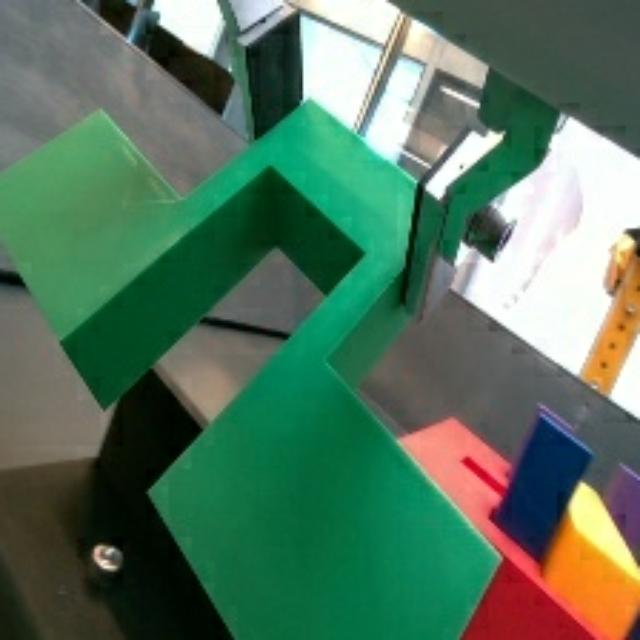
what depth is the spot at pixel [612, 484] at 36 centimetres
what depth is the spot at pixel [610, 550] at 23 centimetres
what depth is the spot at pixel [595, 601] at 22 centimetres
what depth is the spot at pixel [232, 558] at 10 centimetres
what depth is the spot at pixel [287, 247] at 16 centimetres
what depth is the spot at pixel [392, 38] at 285 centimetres
